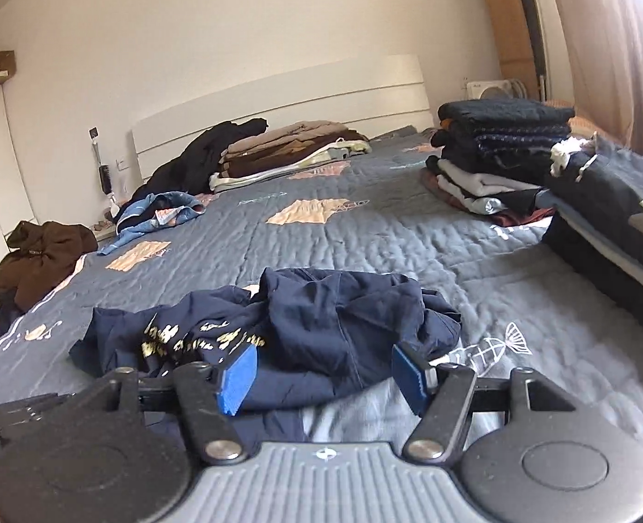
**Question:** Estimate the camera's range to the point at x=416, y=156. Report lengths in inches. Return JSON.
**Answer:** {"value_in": 51.1}

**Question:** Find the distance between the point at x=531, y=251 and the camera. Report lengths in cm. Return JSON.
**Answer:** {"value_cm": 47.2}

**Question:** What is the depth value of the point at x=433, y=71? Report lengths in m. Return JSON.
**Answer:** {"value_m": 1.764}

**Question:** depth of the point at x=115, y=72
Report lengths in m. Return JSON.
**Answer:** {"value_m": 1.668}

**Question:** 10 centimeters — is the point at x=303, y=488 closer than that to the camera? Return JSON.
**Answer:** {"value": true}

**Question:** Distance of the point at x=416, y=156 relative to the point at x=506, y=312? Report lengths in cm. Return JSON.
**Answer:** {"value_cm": 106.1}

